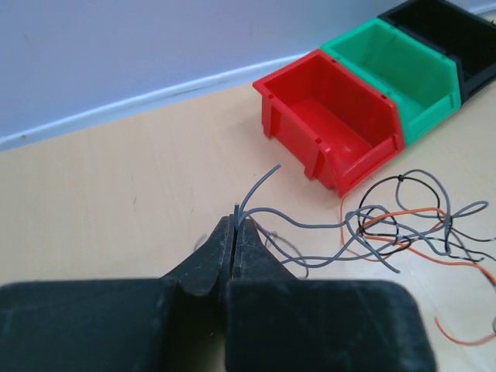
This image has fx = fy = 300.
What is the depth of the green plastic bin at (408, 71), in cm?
43.8
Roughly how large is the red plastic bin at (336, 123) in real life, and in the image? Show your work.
True span ~ 18.0 cm
Edges: (281, 69), (377, 166)
Apparent span = sqrt((377 - 281)**2 + (166 - 69)**2) = 136 px
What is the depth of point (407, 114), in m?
0.46
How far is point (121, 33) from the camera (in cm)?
41.4
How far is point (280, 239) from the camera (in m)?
0.37
